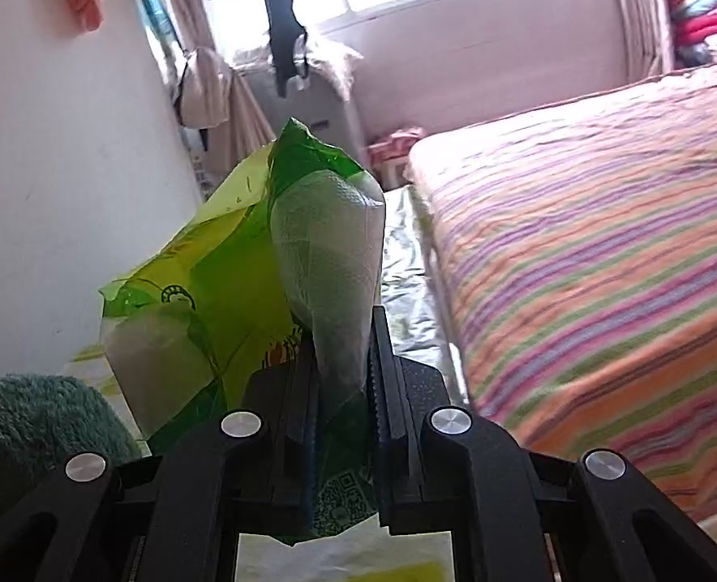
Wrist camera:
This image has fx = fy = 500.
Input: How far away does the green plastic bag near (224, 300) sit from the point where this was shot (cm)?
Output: About 13.7 centimeters
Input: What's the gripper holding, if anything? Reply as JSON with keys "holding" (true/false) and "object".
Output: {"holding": true, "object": "green and white plastic bag"}
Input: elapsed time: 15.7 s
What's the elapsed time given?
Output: The elapsed time is 15.7 s.
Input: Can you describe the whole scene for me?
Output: A black two-jaw gripper is in the foreground of a bright bedroom, pinching a green and white plastic bag. A bed with a colourful striped cover is on the right, and a white wall is on the left. Curtains and a window are at the back, with a dark item hanging in front of the window.
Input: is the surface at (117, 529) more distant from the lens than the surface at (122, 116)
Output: No
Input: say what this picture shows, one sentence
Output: A black gripper holds up a green and white plastic bag in a bedroom, next to a bed with a striped cover.
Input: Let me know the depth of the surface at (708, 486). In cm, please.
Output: About 32.8 centimeters
